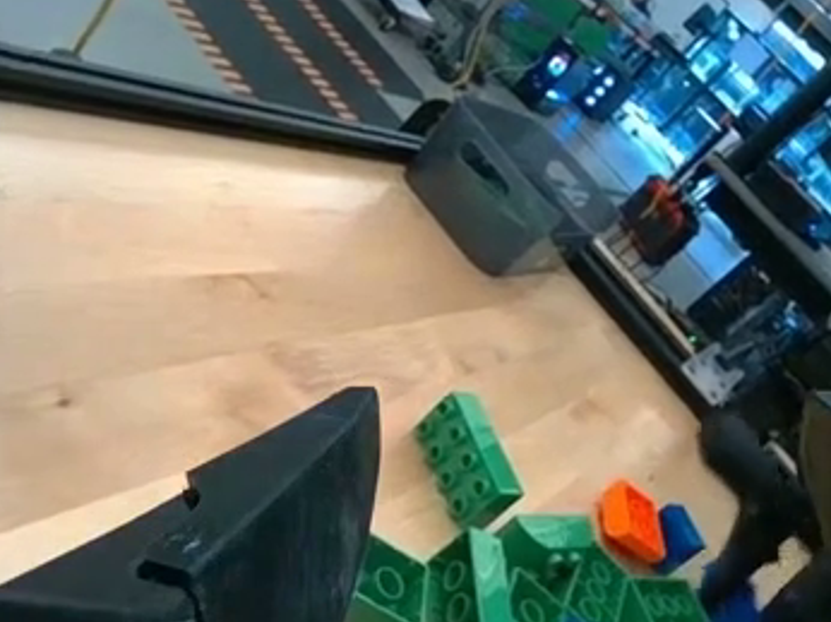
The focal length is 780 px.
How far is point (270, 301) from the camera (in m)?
0.411
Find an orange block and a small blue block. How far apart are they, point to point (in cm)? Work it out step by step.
Orange block: at (630, 515), depth ≈ 48.0 cm
Small blue block: at (683, 539), depth ≈ 48.9 cm
Gap in the image plane ≈ 3.9 cm
Depth gap = 48.9 − 48.0 = 0.9 cm
Straight-line distance = √(gap in the image plane² + depth gap²) = √(3.9² + 0.9²) = 4.0 cm
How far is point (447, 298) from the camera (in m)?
0.565
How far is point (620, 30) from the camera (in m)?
4.564
